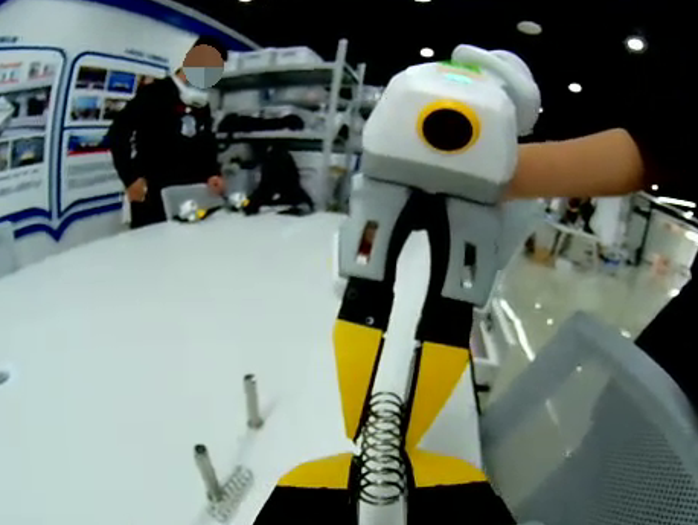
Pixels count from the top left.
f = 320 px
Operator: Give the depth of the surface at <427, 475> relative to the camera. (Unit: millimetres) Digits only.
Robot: 80
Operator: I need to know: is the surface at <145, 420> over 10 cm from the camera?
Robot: Yes.
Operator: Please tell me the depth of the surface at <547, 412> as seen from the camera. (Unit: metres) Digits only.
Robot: 0.233
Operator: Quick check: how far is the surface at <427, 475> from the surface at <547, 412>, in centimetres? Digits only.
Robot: 23.3
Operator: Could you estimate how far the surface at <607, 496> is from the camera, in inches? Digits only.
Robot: 5.0
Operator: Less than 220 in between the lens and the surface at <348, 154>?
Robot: Yes.
